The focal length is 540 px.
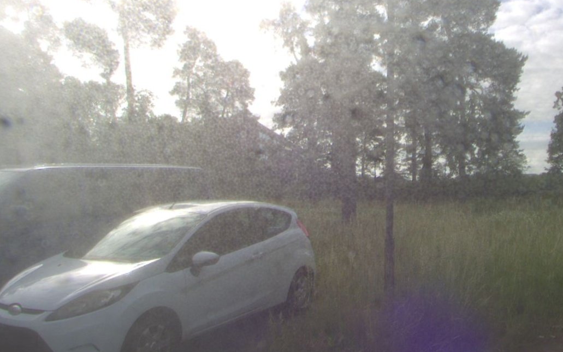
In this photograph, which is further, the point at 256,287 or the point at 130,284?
the point at 256,287

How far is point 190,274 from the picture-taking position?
5.20 m

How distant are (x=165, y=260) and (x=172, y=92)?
218 feet

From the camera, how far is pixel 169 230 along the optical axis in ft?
22.9

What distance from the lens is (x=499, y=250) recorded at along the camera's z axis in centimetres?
669

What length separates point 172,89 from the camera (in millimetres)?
71424

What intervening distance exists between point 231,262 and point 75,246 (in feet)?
5.51

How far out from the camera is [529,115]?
44038 mm

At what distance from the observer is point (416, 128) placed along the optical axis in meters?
48.5

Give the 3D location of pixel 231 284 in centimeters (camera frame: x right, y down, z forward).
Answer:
(-52, 109, 564)

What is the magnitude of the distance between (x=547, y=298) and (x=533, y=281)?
41cm

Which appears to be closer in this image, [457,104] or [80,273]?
[80,273]

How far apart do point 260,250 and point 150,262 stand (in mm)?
1470

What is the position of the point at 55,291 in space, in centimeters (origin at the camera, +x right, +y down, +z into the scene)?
(-188, 93, 467)

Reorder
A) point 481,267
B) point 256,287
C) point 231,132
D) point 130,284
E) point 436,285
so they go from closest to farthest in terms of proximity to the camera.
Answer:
point 130,284, point 436,285, point 481,267, point 256,287, point 231,132

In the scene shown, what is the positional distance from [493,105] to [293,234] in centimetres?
4289

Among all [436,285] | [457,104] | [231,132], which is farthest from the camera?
[231,132]

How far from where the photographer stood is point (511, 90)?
1808 inches

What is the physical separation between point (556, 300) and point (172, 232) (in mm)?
4887

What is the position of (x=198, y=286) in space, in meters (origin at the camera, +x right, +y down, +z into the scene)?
(-0.79, 1.03, 5.25)

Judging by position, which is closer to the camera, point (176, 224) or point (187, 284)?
point (187, 284)

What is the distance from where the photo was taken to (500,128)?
43750 millimetres

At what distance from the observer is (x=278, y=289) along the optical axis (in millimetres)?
6384
